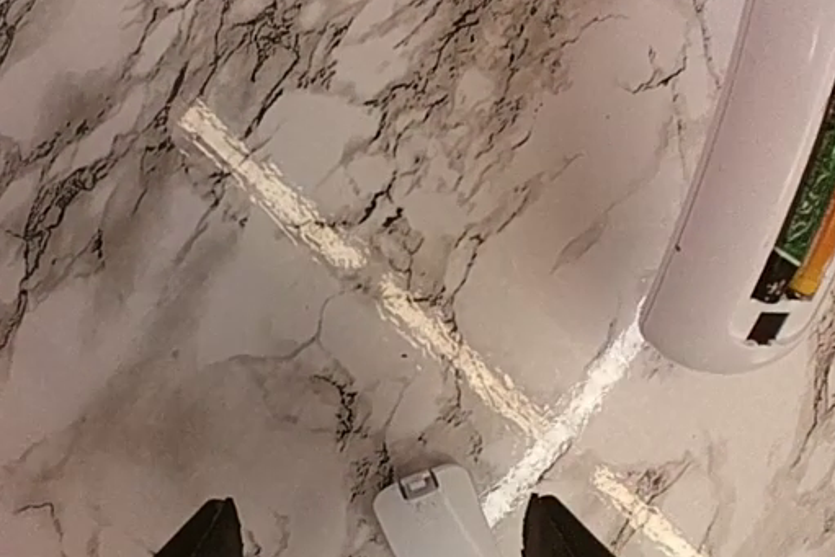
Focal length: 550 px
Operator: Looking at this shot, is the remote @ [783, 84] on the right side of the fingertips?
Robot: yes
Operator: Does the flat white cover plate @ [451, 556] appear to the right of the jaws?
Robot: yes
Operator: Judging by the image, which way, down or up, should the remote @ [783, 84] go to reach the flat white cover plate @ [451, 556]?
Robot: down
